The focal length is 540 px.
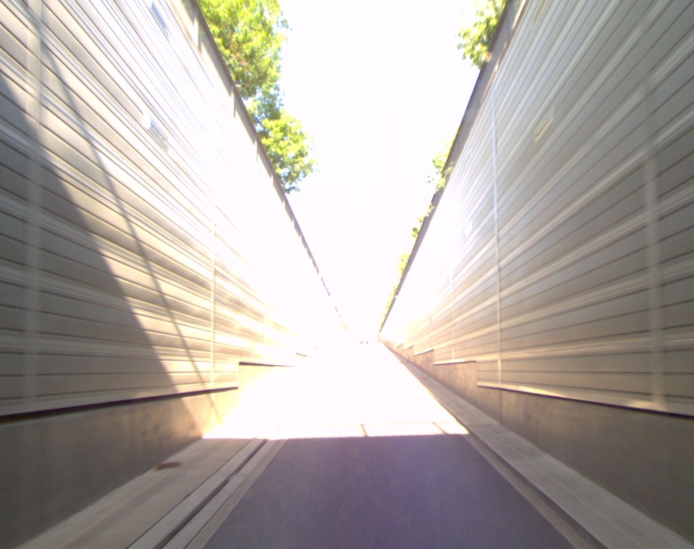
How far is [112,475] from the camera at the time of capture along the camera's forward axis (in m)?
5.47

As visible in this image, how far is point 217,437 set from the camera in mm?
9071

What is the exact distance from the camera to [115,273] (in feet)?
19.2

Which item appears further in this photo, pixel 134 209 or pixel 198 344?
pixel 198 344

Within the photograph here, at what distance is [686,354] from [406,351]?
27845mm

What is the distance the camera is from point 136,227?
21.3 ft

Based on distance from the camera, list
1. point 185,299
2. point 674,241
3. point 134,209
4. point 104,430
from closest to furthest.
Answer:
point 674,241 < point 104,430 < point 134,209 < point 185,299

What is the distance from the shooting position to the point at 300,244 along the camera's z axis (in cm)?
2233

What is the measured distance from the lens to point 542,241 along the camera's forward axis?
6.83m

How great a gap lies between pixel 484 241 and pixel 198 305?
527 centimetres

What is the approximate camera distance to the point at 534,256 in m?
7.20

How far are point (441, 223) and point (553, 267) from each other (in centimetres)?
995

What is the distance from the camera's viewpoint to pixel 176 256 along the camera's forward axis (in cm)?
766

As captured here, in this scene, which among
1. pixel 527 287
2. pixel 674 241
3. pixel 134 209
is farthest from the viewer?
pixel 527 287

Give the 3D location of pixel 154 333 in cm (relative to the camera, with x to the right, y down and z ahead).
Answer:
(-236, 75, 677)

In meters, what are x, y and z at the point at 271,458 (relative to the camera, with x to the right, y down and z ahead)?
(-1.08, 2.66, 7.61)

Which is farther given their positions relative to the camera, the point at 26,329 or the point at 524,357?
the point at 524,357

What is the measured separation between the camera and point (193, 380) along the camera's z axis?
814 centimetres

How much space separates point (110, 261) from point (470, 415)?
24.3 ft

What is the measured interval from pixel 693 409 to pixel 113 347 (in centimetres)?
522

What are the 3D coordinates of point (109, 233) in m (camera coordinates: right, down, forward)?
(-2.39, -0.38, 5.70)

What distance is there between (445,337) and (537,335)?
8.59 meters

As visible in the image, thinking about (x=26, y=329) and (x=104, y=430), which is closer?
(x=26, y=329)
